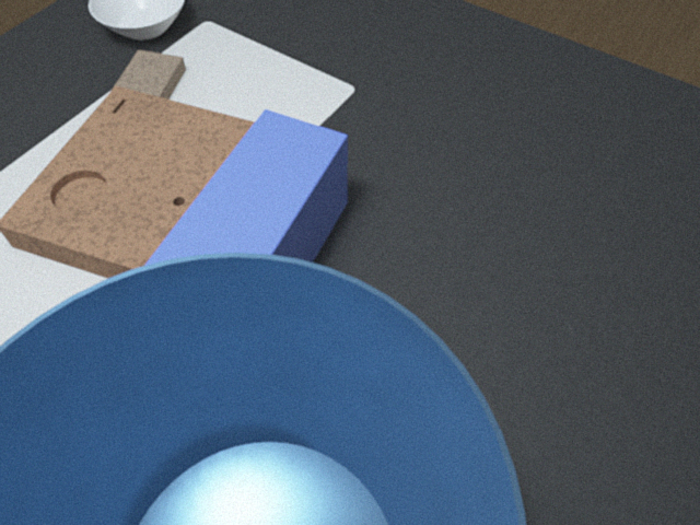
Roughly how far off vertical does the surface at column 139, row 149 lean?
90 degrees
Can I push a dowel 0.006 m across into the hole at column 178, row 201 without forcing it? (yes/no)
yes
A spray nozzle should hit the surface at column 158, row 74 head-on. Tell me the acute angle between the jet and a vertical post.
0 degrees
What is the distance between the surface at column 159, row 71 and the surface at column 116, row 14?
0.128 m
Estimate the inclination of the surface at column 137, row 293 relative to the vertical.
4 degrees
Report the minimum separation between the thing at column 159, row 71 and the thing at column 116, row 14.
0.021 m
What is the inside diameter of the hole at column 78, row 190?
0.046 m
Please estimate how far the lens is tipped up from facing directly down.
34 degrees
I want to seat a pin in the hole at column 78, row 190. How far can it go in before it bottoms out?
0.009 m
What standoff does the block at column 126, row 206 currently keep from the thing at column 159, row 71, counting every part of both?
0.005 m
